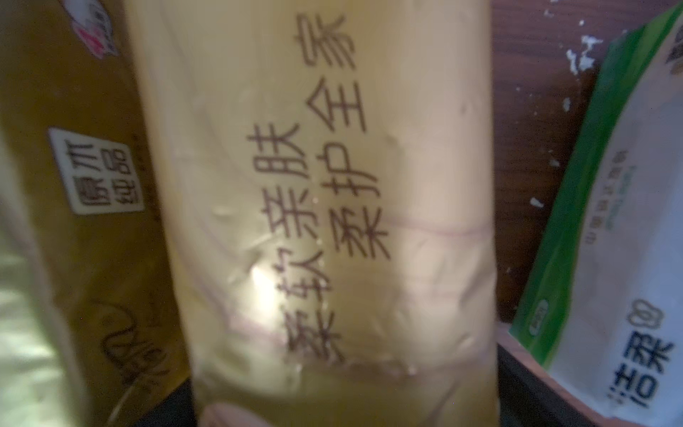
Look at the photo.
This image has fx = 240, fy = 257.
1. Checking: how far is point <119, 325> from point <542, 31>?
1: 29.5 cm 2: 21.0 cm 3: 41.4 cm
2
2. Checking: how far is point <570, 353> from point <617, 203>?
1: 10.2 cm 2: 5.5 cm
2
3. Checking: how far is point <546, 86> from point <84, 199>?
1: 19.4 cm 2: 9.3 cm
1
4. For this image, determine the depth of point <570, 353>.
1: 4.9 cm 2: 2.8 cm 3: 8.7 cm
3
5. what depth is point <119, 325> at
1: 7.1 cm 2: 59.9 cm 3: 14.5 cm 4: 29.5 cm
1
